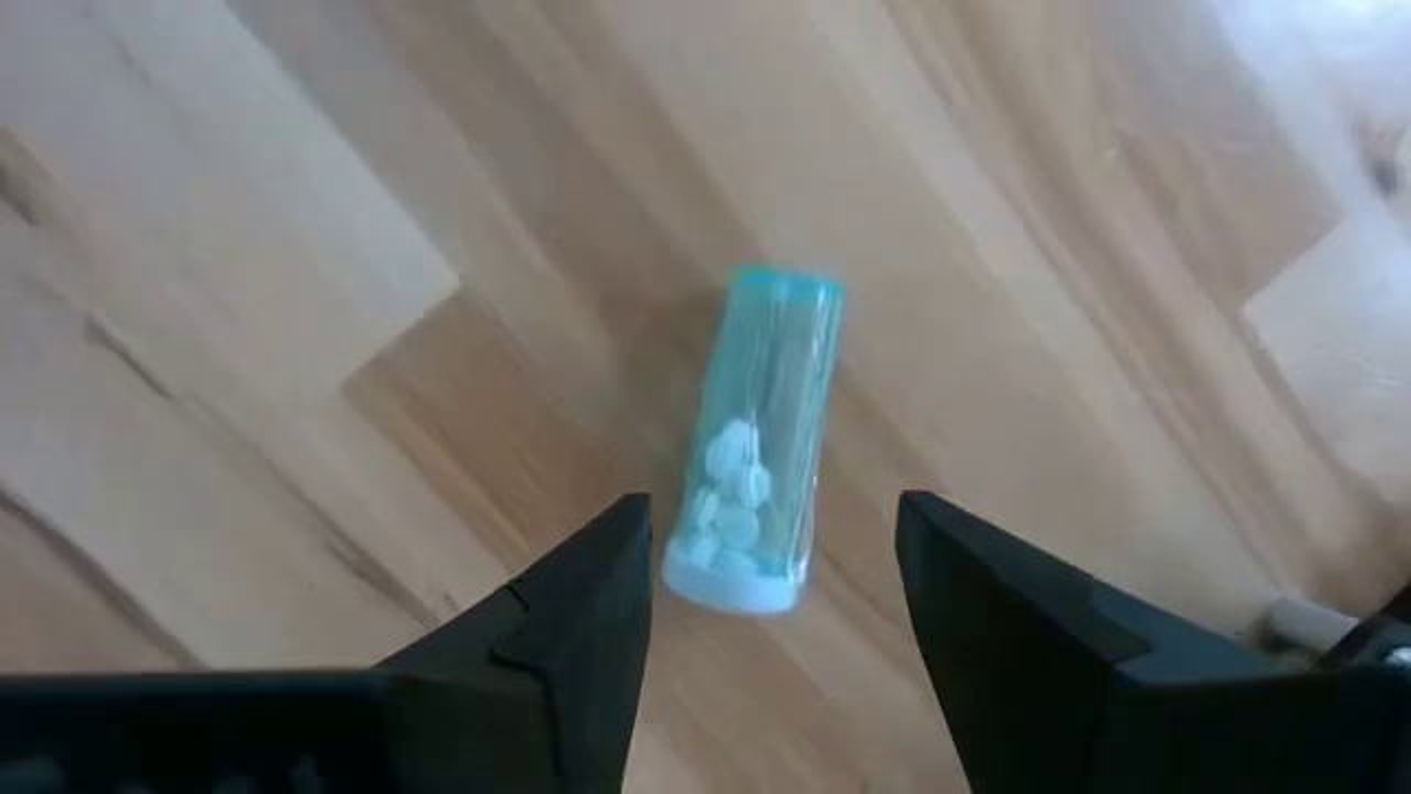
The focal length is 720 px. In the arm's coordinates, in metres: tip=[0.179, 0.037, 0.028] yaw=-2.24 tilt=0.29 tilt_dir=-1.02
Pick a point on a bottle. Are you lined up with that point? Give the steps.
Bottle: pixel (741, 539)
Going straight down, the gripper lands at: (756, 475)
Offset right in the picture ≈ -0.003 m
Offset up in the picture ≈ -0.012 m
Picture right, in the arm's axes = (cos(yaw), sin(yaw)) = (cos(-2.24), sin(-2.24)) = (-0.620, -0.784)
Picture up, in the arm's axes = (-sin(yaw), cos(yaw)) = (0.784, -0.620)
Move = offset right × picture right + offset up × picture up = -0.003 × (-0.620, -0.784) + (-0.012) × (0.784, -0.620) = (-0.008, 0.010) m
New position = tip + move = (0.179, 0.037) + (-0.008, 0.010) = (0.171, 0.047) m
Distance to move = √((-0.008)² + 0.010²) = 0.013 m
Lined up (within 0.02 m)? 0.013 < 0.02, so yes
